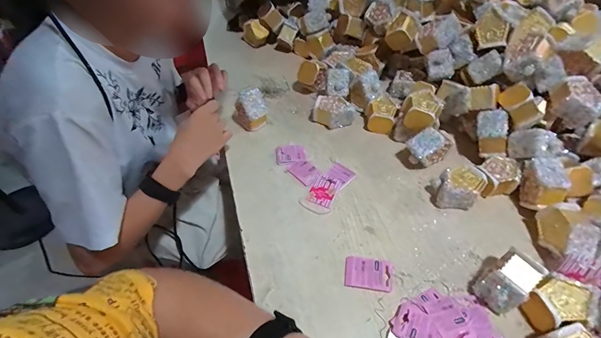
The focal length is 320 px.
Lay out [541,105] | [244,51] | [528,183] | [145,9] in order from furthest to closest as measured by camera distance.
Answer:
[244,51] > [541,105] > [528,183] > [145,9]

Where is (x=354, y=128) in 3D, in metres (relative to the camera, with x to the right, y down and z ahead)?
(0.116, -0.087, 0.684)

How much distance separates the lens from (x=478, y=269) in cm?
47.6

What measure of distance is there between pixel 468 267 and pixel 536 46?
1.342 ft

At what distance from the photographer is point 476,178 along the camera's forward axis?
0.53 m

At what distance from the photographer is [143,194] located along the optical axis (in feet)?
1.68

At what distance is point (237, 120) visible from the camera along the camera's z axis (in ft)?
2.29

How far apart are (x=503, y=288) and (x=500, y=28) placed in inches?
18.73

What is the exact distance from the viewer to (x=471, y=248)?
49.9 cm

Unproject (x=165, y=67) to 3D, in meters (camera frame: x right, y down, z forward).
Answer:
(-0.281, -0.212, 0.658)

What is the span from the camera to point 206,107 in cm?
56.4

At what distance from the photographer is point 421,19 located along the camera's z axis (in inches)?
27.28

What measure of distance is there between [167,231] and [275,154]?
0.938ft

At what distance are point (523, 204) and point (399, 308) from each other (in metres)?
0.29

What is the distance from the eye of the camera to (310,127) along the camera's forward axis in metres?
0.68

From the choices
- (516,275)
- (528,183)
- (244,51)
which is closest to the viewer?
(516,275)

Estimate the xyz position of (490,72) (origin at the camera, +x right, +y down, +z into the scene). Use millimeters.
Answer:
(373, -188, 621)

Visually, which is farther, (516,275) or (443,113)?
(443,113)

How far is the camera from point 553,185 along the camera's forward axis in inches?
19.31

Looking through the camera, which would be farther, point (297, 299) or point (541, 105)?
point (541, 105)

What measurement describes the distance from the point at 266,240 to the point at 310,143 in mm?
228

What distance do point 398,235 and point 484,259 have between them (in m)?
0.13

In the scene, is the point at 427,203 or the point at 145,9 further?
the point at 427,203
